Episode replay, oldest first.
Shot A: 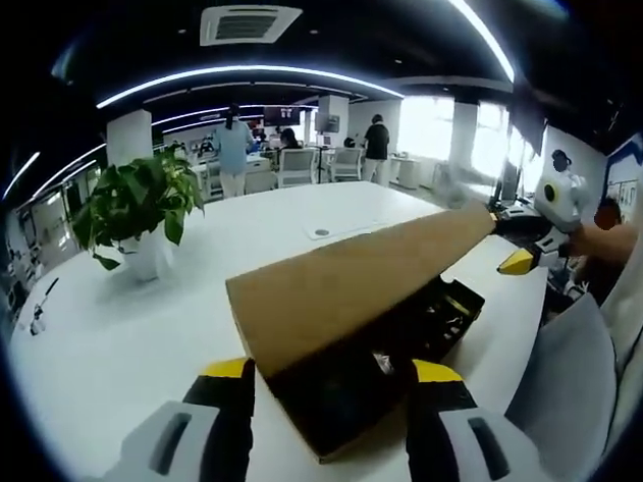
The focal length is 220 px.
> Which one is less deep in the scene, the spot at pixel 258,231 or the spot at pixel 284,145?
spot at pixel 258,231
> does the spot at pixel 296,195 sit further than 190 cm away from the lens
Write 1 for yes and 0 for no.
0
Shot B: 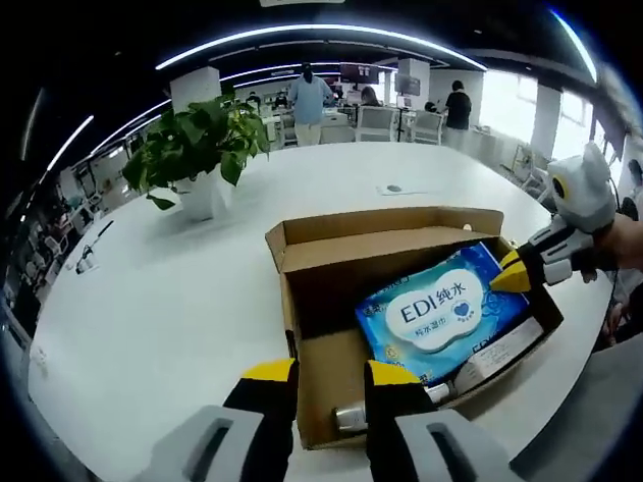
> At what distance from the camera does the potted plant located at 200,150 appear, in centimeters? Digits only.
36
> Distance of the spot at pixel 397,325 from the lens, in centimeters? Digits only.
19
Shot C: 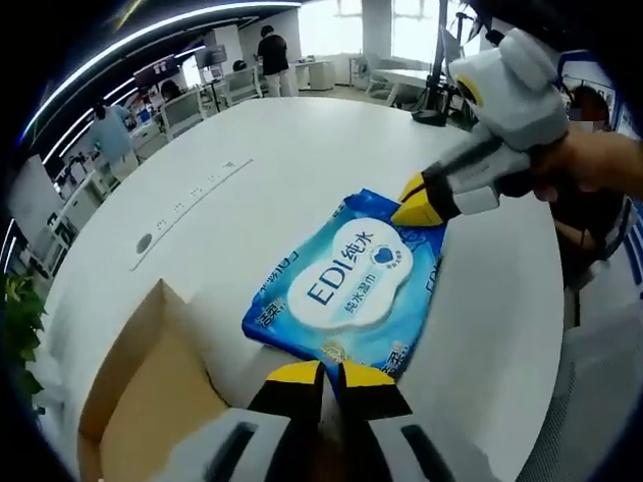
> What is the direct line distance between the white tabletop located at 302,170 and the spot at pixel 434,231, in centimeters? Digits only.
23
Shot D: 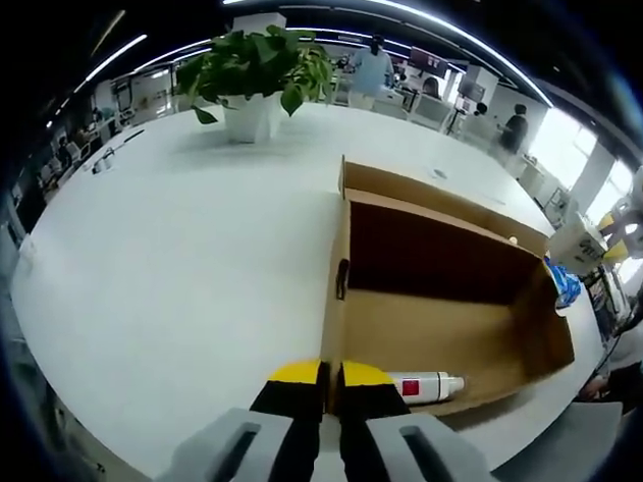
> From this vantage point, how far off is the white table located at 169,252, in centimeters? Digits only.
23
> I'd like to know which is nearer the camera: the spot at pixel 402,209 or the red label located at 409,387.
red label located at 409,387
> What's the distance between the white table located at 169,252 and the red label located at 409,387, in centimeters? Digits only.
30
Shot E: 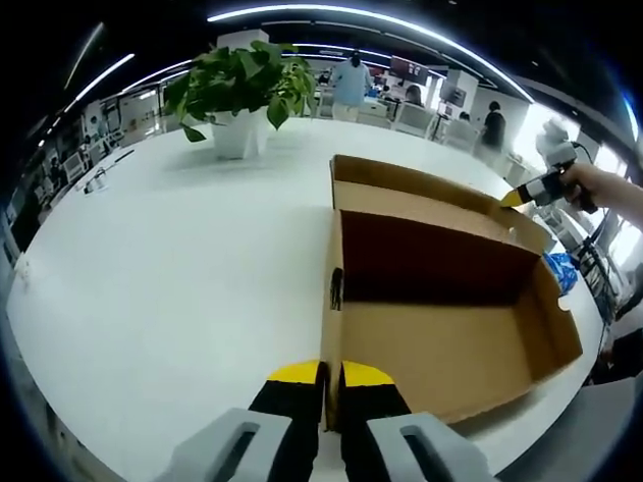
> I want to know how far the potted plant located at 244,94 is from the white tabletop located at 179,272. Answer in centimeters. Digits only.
34
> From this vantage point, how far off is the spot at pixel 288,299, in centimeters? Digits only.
21
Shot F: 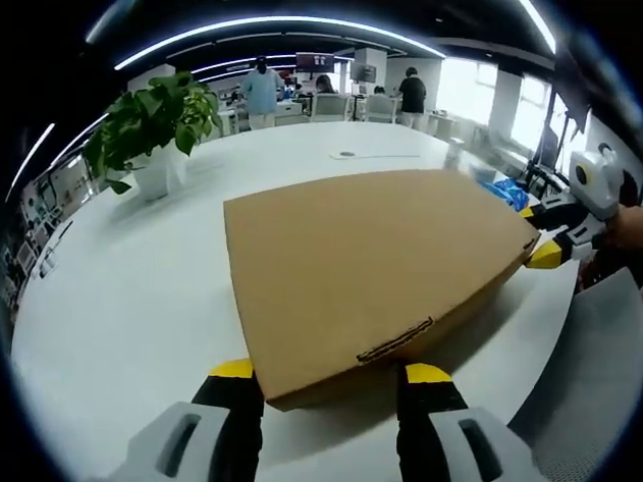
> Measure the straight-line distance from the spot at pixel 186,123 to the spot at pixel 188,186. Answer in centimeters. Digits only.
15
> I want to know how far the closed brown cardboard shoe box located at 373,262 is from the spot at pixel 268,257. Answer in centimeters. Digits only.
6
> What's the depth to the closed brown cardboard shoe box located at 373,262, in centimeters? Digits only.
11
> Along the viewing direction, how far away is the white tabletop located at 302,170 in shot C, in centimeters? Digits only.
33
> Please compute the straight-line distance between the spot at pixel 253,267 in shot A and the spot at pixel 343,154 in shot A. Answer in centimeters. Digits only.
302
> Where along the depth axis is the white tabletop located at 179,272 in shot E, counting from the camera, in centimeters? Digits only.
22
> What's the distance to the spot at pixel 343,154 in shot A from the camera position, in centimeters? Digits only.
311
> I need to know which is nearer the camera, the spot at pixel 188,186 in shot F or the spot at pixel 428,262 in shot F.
spot at pixel 428,262 in shot F
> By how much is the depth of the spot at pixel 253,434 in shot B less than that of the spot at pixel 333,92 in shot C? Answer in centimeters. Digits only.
335
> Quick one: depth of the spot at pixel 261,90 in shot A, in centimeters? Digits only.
441
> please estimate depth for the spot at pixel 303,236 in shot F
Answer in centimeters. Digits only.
13
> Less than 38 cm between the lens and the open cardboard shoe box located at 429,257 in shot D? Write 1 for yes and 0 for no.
1
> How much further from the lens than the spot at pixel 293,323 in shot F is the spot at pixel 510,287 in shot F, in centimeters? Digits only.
12
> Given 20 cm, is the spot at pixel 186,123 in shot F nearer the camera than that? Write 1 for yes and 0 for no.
0
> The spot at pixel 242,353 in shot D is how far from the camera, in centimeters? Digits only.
17
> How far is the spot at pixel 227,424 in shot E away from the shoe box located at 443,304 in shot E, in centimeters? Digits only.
23
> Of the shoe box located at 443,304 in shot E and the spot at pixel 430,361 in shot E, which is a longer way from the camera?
shoe box located at 443,304 in shot E
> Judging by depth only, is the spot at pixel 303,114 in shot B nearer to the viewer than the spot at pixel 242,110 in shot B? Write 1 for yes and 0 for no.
0
